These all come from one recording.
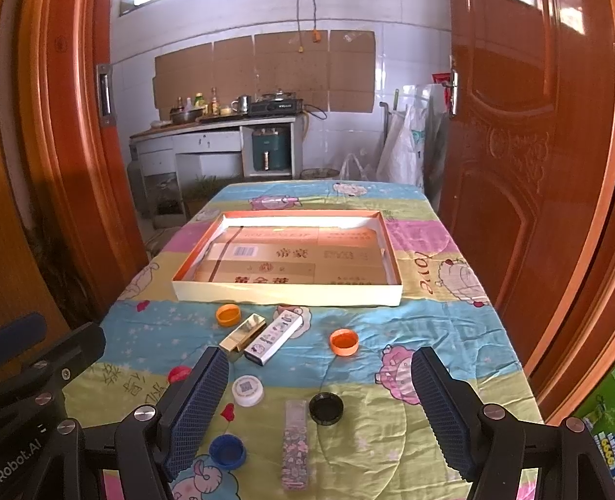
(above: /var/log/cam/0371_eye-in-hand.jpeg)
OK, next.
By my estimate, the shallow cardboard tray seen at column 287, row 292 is 36 cm from the camera.
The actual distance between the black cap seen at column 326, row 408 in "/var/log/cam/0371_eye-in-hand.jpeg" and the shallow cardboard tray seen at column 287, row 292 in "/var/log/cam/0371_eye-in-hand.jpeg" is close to 16 cm.
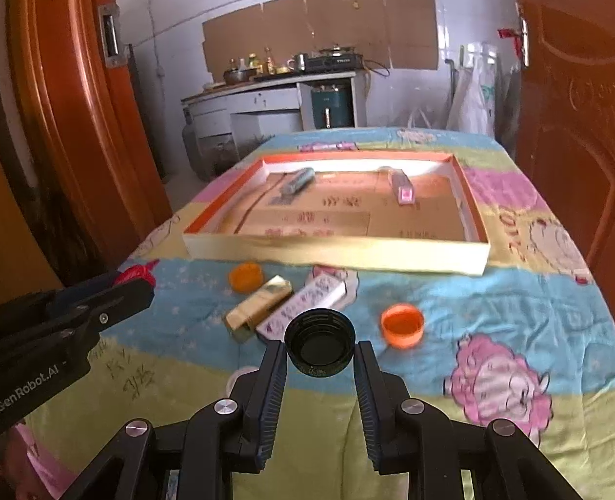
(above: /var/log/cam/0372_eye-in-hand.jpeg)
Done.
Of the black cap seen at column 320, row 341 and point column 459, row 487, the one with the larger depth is the black cap seen at column 320, row 341.
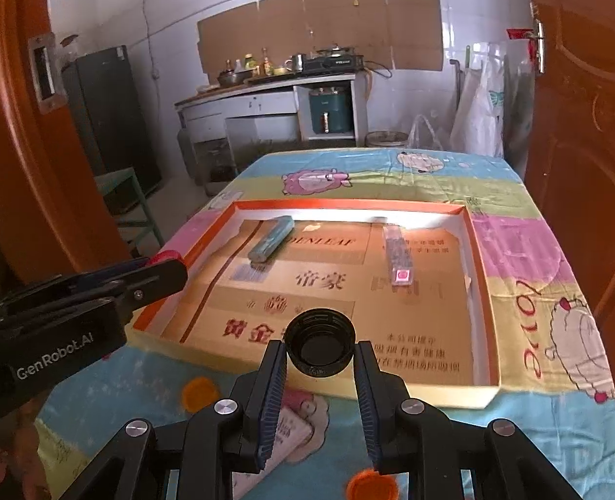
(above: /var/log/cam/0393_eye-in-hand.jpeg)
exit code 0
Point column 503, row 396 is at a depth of 16 cm.
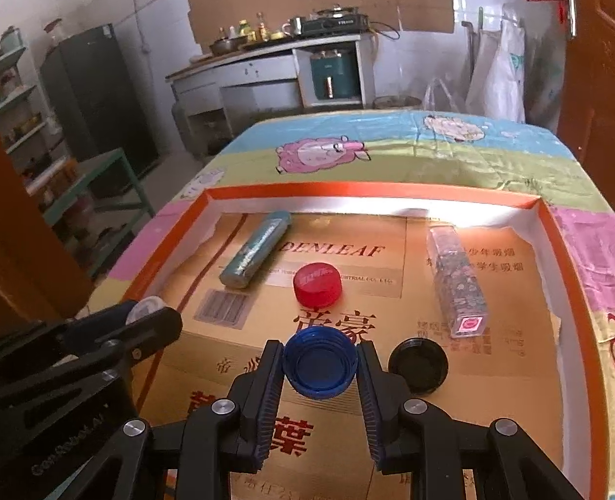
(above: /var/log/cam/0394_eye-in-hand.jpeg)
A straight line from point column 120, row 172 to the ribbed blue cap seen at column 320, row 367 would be 269 cm long.
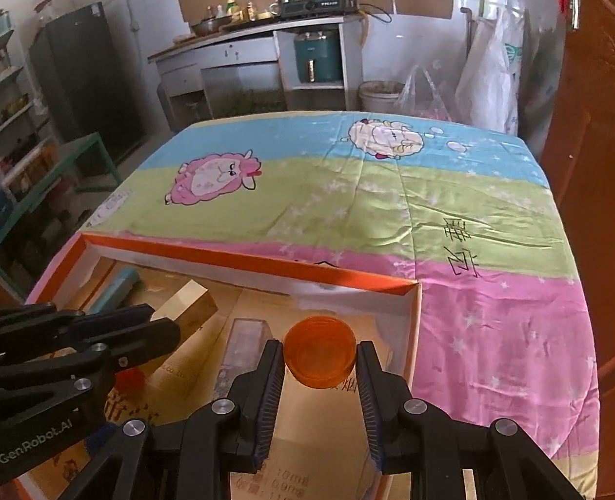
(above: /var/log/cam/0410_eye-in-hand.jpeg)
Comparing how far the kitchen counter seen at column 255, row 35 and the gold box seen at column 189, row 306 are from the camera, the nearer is the gold box.
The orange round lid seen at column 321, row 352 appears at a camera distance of 12 cm.
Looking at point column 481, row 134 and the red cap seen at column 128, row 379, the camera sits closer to the red cap seen at column 128, row 379.
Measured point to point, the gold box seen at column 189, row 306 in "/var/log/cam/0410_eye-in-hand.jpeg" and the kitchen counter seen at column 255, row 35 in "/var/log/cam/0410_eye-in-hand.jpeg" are 153 cm apart.
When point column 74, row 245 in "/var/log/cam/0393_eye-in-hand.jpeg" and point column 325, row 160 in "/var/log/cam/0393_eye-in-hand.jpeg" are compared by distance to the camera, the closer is point column 74, row 245 in "/var/log/cam/0393_eye-in-hand.jpeg".
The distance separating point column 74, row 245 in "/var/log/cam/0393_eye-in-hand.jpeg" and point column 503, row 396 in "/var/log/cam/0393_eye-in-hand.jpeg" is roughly 44 cm.
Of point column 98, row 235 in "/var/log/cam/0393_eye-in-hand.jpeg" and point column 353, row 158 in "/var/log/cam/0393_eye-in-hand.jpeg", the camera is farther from point column 353, row 158 in "/var/log/cam/0393_eye-in-hand.jpeg".
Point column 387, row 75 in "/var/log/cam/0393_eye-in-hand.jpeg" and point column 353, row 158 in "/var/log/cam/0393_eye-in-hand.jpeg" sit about 158 cm from each other.
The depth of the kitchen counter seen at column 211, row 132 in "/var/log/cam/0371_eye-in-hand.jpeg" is 175 cm.
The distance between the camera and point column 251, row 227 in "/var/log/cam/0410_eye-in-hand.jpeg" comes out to 24 cm.
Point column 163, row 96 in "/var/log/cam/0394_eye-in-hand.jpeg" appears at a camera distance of 219 cm.
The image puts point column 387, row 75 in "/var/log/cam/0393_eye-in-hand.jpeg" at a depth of 171 cm.
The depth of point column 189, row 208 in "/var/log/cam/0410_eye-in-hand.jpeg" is 28 cm.
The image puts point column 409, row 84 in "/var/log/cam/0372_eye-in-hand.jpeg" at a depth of 179 cm.
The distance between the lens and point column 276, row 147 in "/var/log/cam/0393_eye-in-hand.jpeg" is 200 cm.
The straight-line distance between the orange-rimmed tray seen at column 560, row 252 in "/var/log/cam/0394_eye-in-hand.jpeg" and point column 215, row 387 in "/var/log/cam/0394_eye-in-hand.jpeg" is 24 cm.
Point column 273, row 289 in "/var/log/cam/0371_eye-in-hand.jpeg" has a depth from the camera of 36 cm.
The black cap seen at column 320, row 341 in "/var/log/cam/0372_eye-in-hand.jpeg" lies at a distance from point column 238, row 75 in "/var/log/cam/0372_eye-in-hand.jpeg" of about 203 cm.
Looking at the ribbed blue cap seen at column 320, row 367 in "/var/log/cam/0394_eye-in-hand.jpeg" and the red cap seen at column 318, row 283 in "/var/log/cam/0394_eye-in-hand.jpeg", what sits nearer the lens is the ribbed blue cap.
